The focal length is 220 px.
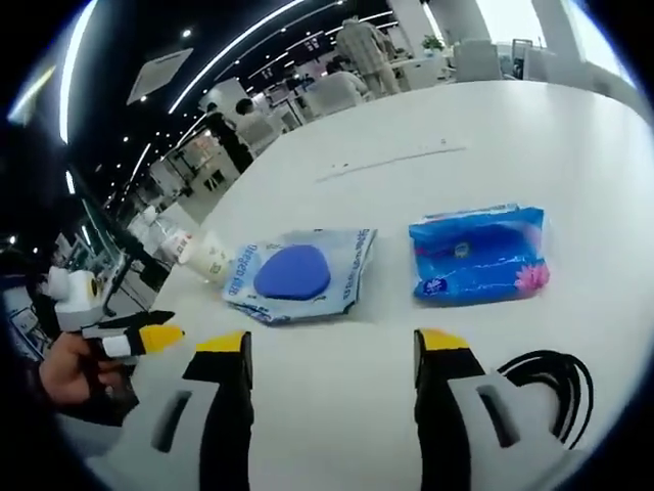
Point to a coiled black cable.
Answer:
(552, 384)

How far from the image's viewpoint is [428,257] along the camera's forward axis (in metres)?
0.17

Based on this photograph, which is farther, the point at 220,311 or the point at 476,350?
the point at 220,311

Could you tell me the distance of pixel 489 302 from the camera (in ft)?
0.46

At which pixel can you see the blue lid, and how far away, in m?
(297,274), 0.245 m

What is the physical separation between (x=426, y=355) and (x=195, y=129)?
6.32m

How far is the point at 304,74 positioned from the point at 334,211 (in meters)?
3.11

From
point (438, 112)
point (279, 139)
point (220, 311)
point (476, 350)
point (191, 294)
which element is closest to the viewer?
point (476, 350)

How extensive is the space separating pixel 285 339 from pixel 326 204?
0.22 metres

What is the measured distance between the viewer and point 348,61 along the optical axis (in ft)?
5.83

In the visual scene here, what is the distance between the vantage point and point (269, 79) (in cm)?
253.6

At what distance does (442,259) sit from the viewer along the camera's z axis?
163 millimetres

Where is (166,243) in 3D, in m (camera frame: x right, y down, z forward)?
(-0.278, 0.003, 0.287)

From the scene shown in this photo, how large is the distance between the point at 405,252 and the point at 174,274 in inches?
22.94

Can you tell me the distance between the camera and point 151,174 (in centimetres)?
403.0

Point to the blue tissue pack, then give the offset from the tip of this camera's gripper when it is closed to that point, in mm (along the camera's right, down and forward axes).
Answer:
(478, 255), offset (110, -45, 20)

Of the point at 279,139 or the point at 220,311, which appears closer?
the point at 220,311

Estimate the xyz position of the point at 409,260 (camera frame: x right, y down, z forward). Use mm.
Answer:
(79, 18, 207)

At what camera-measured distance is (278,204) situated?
42.8cm

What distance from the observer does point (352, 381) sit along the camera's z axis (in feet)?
0.49
